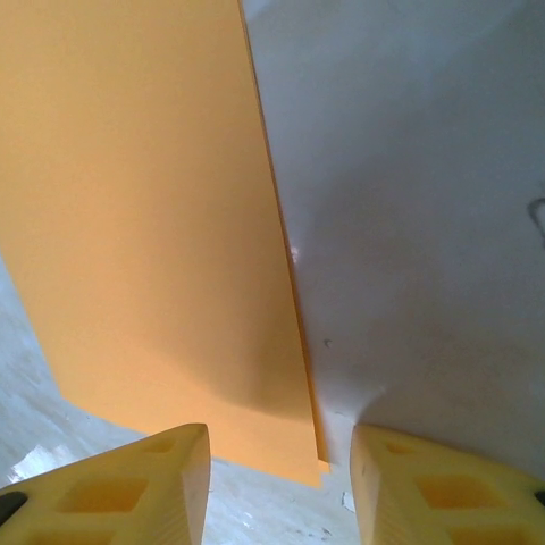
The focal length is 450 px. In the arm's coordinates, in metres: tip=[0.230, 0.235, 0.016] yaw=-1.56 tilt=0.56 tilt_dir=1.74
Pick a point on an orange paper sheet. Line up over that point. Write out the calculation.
Orange paper sheet: at (105, 122)
Spot straight below the gripper: (298, 423)
Gap right in the picture ≈ -0.044 m
Gap up in the picture ≈ 0.059 m
Picture right, in the arm's axes = (cos(yaw), sin(yaw)) = (cos(-1.56), sin(-1.56)) = (0.011, -1.000)
Picture up, in the arm's axes = (-sin(yaw), cos(yaw)) = (1.000, 0.011)
Move = gap right × picture right + gap up × picture up = -0.044 × (0.011, -1.000) + 0.059 × (1.000, 0.011) = (0.059, 0.045) m
Target = tip + move = (0.230, 0.235) + (0.059, 0.045) = (0.289, 0.280) m
Length of the move = √(0.059² + 0.045²) = 0.074 m
Lined up before moving (within 0.02 m)? 0.074 ≥ 0.02, so no
